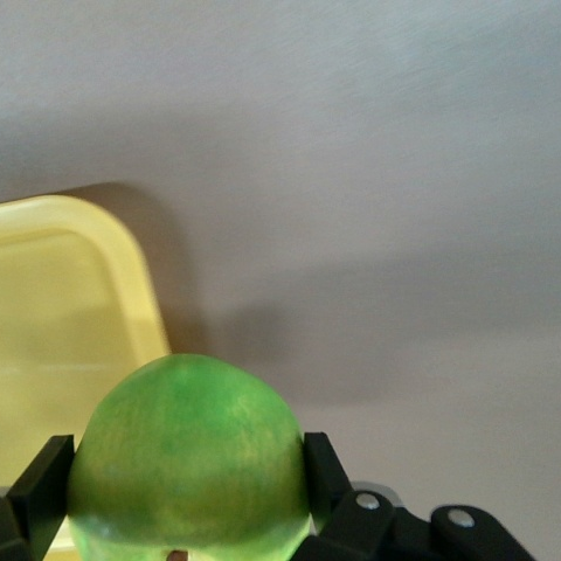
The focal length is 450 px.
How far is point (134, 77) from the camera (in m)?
0.195
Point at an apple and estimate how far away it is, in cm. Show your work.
Pixel: (182, 450)
Endpoints: (75, 457), (303, 457)
Apparent size = 303 - 75 = 228 px
True size ≈ 7.1 cm
Depth = focal length · true size / apparent size = 450 · 7.1 / 228 = 14.0 cm
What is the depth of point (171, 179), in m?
0.212
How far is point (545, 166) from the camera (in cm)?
20.4
